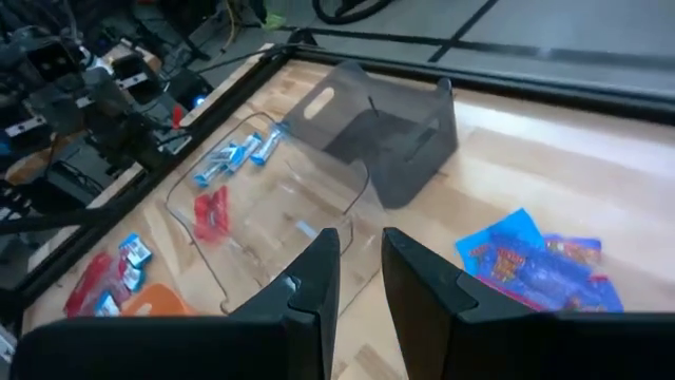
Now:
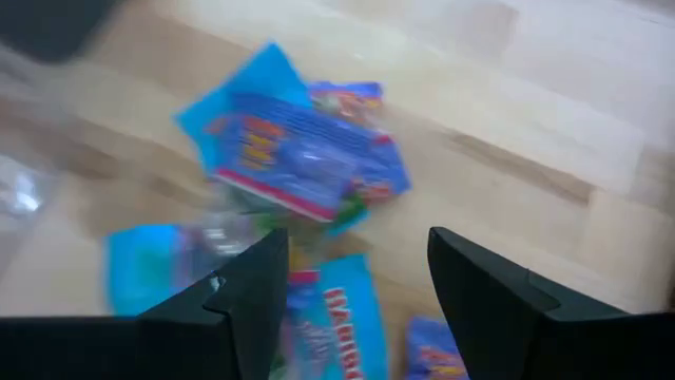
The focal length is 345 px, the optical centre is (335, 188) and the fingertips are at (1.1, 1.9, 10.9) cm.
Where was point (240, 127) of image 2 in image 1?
[494, 253]
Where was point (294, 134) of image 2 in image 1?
[530, 261]
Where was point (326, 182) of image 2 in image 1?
[550, 295]
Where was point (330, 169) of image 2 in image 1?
[554, 287]
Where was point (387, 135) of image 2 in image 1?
[603, 275]
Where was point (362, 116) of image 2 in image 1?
[583, 260]
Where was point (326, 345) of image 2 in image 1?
out of view
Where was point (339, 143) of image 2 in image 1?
[561, 271]
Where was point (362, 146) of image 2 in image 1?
[581, 277]
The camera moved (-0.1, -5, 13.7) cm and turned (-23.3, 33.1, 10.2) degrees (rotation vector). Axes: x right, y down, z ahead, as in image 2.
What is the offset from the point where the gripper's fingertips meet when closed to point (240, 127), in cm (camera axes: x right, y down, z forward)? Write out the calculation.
Match in image 1: (494, 253)
Lens distortion: small, but the shift is too small to rely on once the turn is undone
Depth ≈ 17.3 cm
Right of the camera = (x − centre x) × depth / focal length = (240 − 335) × 17.3 / 345 = -4.8 cm
Down from the camera = (y − centre y) × depth / focal length = (127 − 188) × 17.3 / 345 = -3.1 cm
Offset = (right, down, depth) − fingertips = (-4.8, -3.1, 17.3) − (1.1, 1.9, 10.9) = (-5.9, -5.0, 6.4) cm
Would the fingertips close on that exact spot? no
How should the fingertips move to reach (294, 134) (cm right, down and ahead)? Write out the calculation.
Match in image 1: (530, 261)
Lens distortion: small
With the camera's turn undone = (530, 261) rotated by (23.3, -33.1, -10.2) degrees = (309, 101)
Disparity in y = 101 − 134 = -33 px
Pixels from centre = 101 − 188 = -87 px
Depth = (focal length × move down − pixels from centre × move ahead) / disparity = (345 × (-5) − (-87) × 13.7) / (-33) = (-1725 − (-1191.9)) / (-33) = -533.1 / (-33) = 16.2 cm
Right of the camera = (x − centre x) × depth / focal length = (294 − 335) × 16.2 / 345 = -1.9 cm
Down from the camera = (y − centre y) × depth / focal length = (134 − 188) × 16.2 / 345 = -2.5 cm
Offset = (right, down, depth) − fingertips = (-1.9, -2.5, 16.2) − (1.1, 1.9, 10.9) = (-3.0, -4.4, 5.3) cm
Would the fingertips close on that exact spot? no
